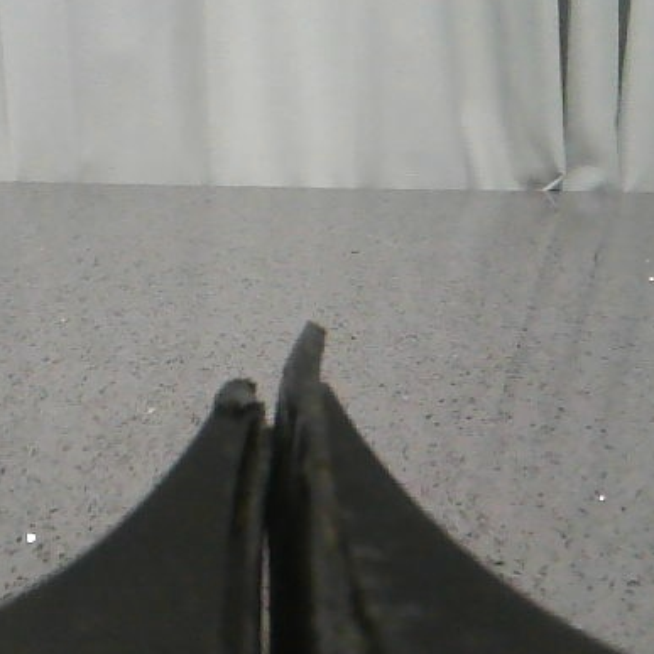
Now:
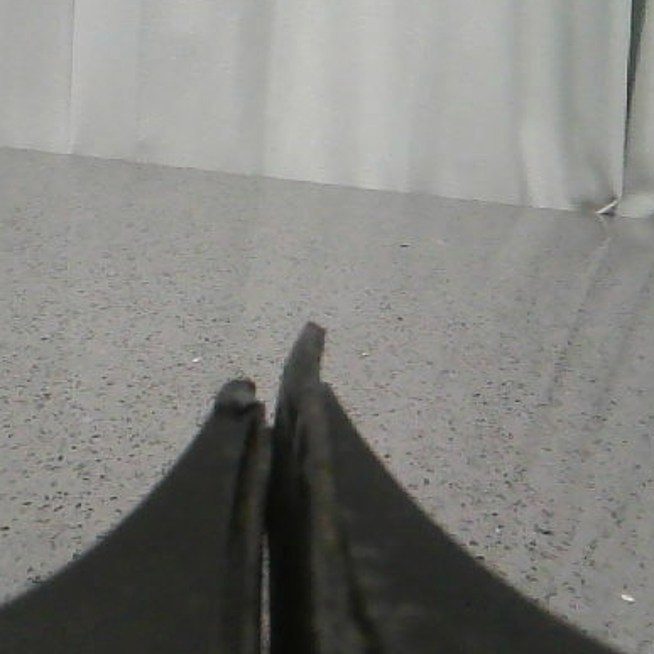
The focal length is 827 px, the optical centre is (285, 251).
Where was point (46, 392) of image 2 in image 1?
[1, 457]
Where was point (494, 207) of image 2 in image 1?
[442, 194]
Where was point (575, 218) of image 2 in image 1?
[522, 198]
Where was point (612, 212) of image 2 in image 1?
[558, 188]
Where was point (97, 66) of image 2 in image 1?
[32, 90]
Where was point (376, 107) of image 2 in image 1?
[317, 106]
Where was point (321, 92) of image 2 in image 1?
[261, 96]
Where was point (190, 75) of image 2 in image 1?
[127, 90]
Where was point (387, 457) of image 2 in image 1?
hidden
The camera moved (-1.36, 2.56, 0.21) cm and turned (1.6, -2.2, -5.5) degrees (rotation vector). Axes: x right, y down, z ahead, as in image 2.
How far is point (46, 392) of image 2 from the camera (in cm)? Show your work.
Match in image 1: (1, 457)
Lens distortion: small
With the camera's turn undone = (1, 457) rotated by (-1.6, 2.2, 5.5) degrees = (15, 452)
Parallax in y = 452 - 392 = 60 px
Pixels from centre = 452 - 251 = 201 px
Depth = (focal length × move down - pixels from centre × move ahead) / parallax = (827 × 2.56 - 201 × 0.21) / 60 = (2117.12 - 42.21) / 60 = 2074.91 / 60 = 34.6 cm
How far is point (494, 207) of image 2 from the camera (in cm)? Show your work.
Match in image 1: (442, 194)
Lens distortion: small
With the camera's turn undone = (442, 194) rotated by (-1.6, 2.2, 5.5) degrees = (479, 234)
Parallax in y = 234 - 207 = 27 px
Pixels from centre = 234 - 251 = -17 px
Depth = (focal length × move down - pixels from centre × move ahead) / parallax = (827 × 2.56 - (-17) × 0.21) / 27 = (2117.12 - (-3.57)) / 27 = 2120.69 / 27 = 78.5 cm
